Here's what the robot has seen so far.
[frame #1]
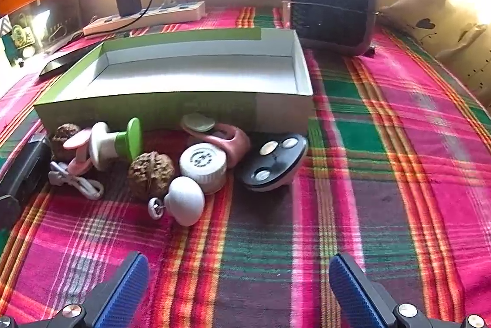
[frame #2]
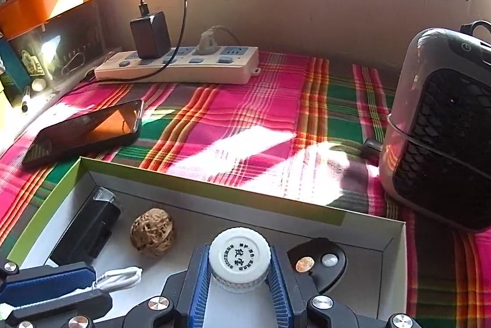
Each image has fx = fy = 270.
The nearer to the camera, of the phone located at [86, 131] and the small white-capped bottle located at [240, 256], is the small white-capped bottle.
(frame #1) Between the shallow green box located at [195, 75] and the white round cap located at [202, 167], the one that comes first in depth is the white round cap.
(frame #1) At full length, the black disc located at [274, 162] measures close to 0.04 m.
